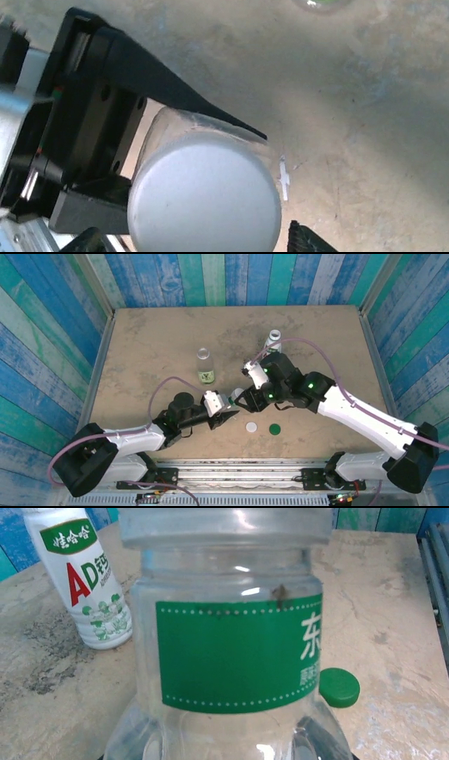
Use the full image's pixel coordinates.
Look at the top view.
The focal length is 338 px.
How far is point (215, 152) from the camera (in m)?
0.083
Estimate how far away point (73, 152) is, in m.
0.145
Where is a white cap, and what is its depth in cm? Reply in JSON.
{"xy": [204, 209], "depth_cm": 8.4}
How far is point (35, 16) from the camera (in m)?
0.447
